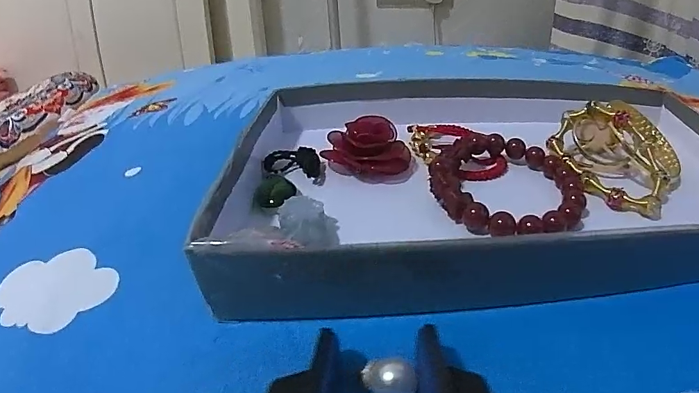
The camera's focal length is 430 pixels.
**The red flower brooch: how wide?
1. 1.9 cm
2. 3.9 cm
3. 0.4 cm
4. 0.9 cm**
2.

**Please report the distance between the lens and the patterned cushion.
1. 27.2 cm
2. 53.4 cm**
2.

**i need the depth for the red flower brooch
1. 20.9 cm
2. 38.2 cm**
1.

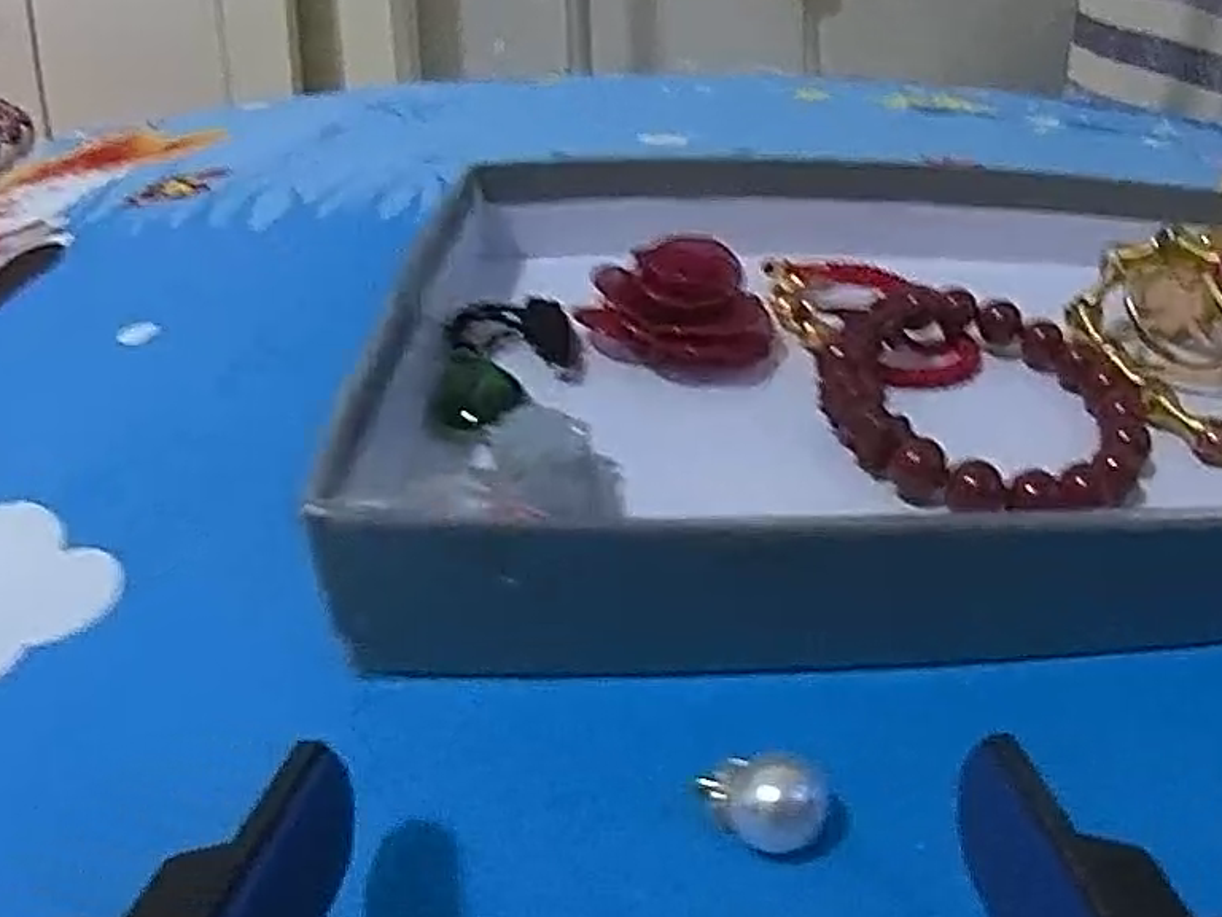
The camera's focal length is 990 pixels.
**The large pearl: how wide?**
1.5 cm

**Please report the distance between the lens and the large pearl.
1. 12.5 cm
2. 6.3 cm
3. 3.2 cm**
1.

